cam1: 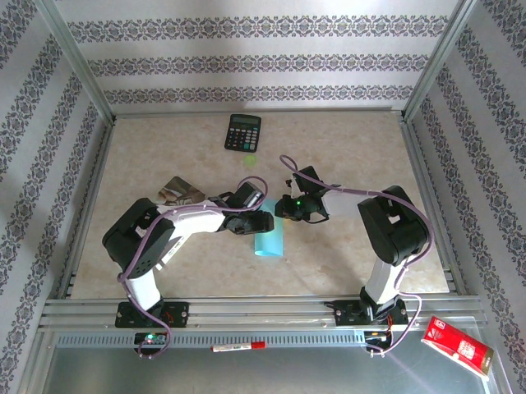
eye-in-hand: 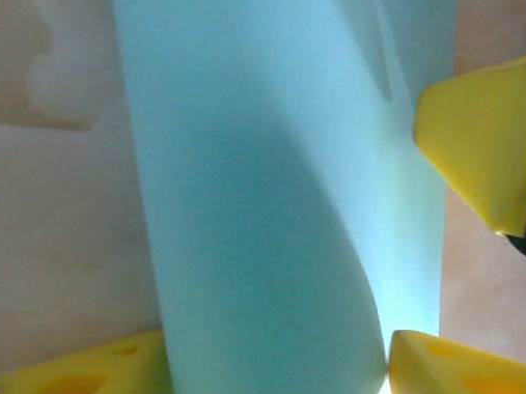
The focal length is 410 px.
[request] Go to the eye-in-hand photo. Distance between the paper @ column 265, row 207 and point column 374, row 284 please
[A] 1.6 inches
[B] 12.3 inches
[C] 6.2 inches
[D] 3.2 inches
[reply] A
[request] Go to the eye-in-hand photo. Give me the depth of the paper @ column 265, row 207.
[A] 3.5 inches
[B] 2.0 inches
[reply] A
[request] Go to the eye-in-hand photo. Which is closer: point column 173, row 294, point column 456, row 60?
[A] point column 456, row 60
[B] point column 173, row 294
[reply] B
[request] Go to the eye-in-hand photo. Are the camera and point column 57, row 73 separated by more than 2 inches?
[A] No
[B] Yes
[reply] B
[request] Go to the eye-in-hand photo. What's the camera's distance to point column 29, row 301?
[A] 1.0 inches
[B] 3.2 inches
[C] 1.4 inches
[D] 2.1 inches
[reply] B
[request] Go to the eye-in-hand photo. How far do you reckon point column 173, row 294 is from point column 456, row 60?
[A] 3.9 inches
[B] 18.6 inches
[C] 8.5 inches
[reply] A
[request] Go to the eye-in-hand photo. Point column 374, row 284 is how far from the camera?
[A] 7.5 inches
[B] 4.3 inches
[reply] B
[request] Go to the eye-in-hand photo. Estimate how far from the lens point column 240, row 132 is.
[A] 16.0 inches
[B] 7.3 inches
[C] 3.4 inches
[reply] C
